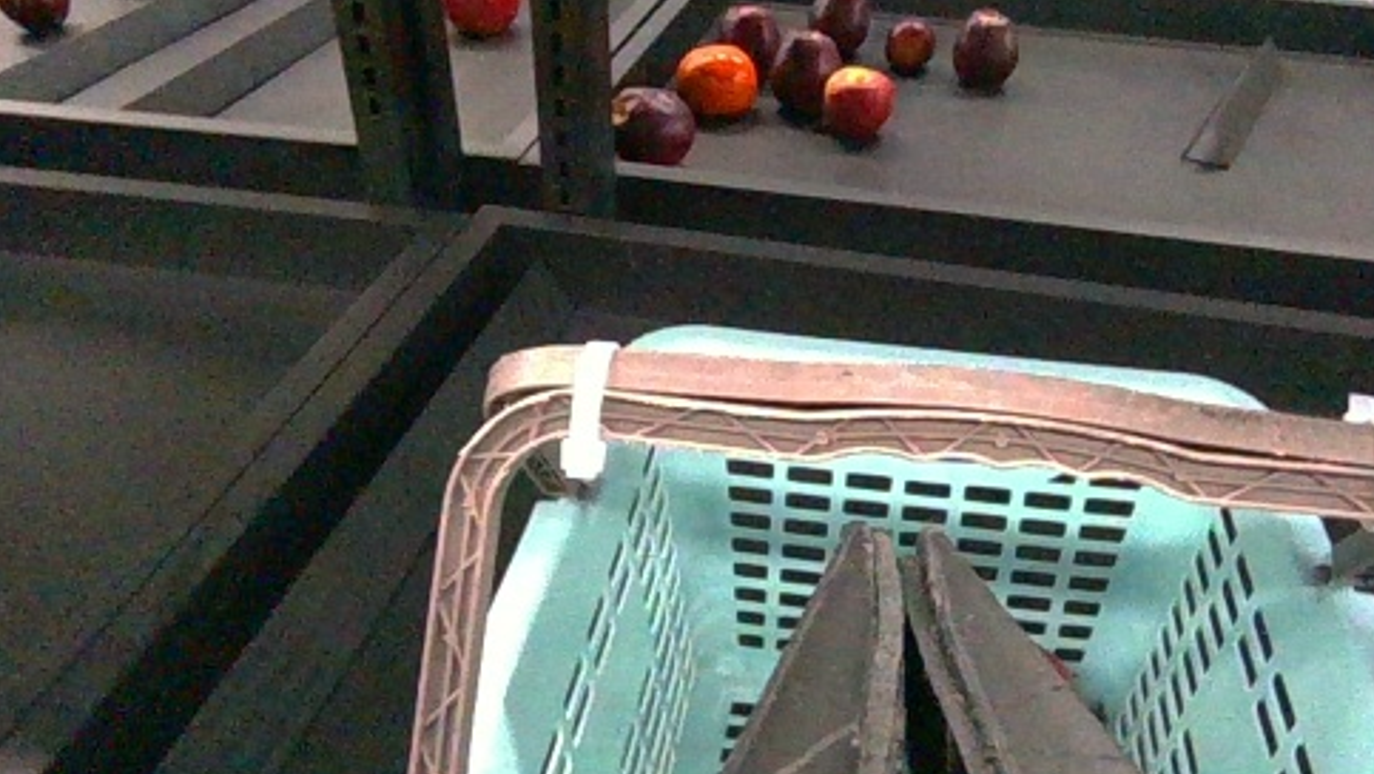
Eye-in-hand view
> If the handle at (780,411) were put where the apple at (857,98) is and the apple where the handle is, would the apple be moving toward the camera?
yes
> If this photo were turned upside down, which would then appear higher in it: the handle or the apple?
the handle
> Would you need to add to the basket at (1241,672)'s x-coordinate to reach the centre's x?
no
> Taking x to grow rightward, would the offset dx = x_object - x_centre for the basket at (1241,672) be negative or positive?
positive
